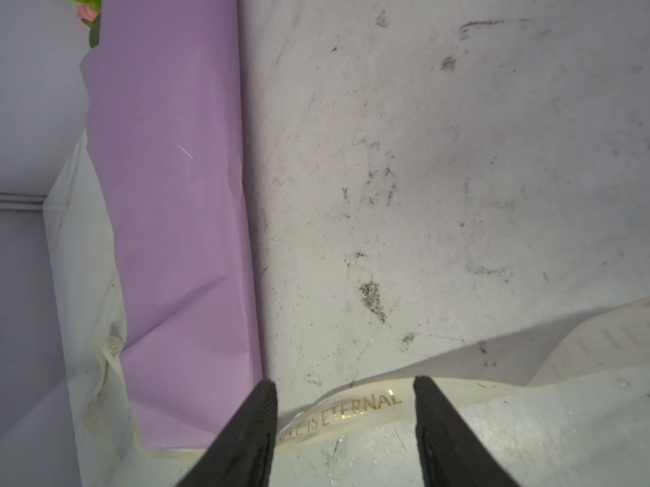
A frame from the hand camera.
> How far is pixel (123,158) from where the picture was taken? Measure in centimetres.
Somewhere near 30cm.
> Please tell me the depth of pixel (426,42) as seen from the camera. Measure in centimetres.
Depth: 16cm.
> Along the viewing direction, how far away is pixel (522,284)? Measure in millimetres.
I'd estimate 136mm.
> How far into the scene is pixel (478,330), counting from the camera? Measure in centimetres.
The depth is 15cm.
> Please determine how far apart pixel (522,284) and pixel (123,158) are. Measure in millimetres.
Roughly 373mm in a straight line.
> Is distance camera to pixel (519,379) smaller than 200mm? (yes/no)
Yes.
